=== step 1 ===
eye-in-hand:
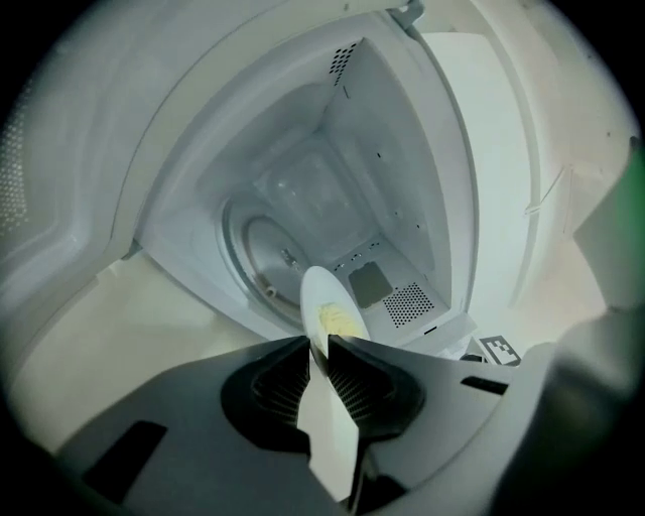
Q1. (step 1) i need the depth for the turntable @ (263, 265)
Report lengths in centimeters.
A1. 18.1 cm

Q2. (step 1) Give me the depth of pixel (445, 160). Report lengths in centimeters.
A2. 7.1 cm

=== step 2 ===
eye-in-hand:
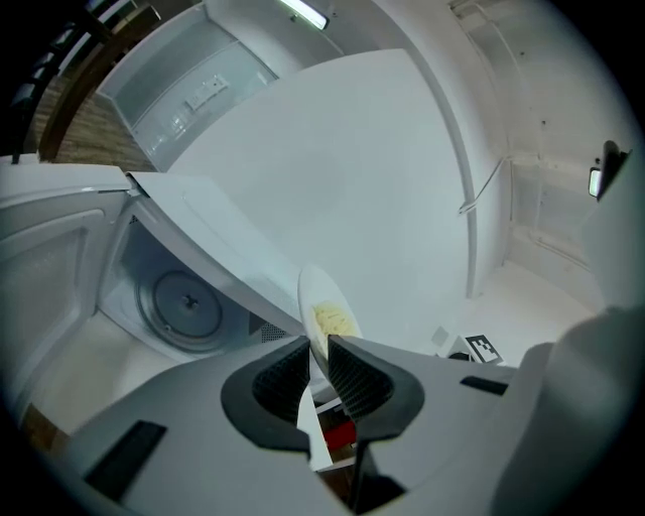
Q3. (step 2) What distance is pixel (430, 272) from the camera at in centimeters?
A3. 91.1 cm

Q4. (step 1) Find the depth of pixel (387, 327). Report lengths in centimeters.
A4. 21.6 cm

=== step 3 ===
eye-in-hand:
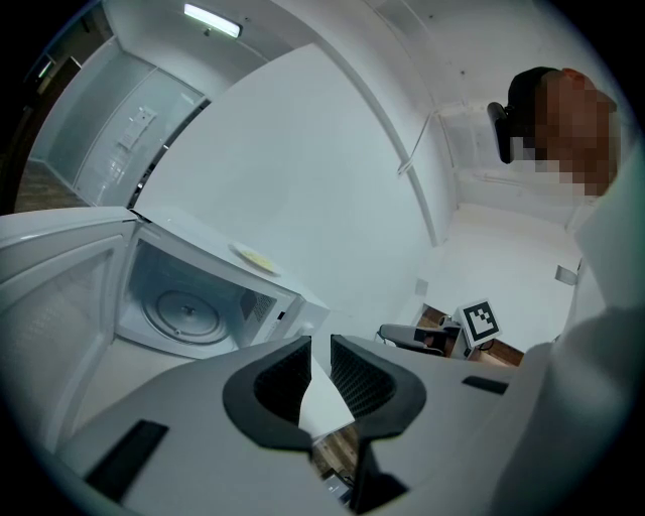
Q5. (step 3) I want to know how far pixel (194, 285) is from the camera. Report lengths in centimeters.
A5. 42.2 cm

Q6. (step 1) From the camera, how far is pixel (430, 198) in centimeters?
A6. 9.9 cm

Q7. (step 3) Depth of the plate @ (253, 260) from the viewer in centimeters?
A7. 31.5 cm

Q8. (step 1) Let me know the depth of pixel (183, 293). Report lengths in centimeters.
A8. 11.6 cm

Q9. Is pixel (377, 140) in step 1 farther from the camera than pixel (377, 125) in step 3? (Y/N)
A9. N

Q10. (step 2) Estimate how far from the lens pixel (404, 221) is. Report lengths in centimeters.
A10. 68.2 cm

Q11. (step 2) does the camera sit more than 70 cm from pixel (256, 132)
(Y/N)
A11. N

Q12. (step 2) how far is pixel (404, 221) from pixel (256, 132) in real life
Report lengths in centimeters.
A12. 72.5 cm

